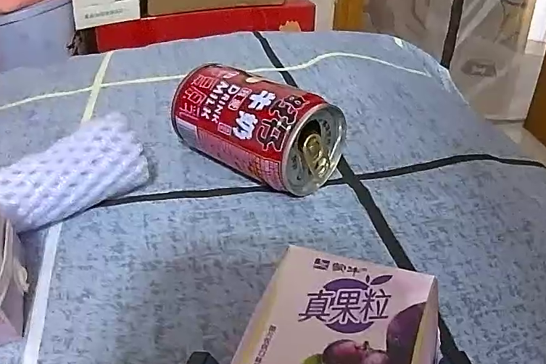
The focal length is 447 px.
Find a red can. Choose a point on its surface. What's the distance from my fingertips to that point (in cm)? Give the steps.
Where the fingertips would meet: at (329, 360), depth: about 13.1 cm
Red can: at (255, 129), depth: about 20.1 cm
Ahead = object depth - fingertip depth = 20.1 - 13.1 = 7.0 cm
Right of the fingertips: about -3.5 cm
Down from the fingertips: about -8.8 cm
Total distance = sqrt(ahead^2 + right^2 + down^2) = sqrt(7.0^2 + (-3.5)^2 + (-8.8)^2) = 11.8 cm
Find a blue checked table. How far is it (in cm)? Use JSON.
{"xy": [481, 244], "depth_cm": 20.4}
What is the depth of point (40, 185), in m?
0.17
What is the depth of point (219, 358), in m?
0.15
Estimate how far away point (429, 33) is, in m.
1.25
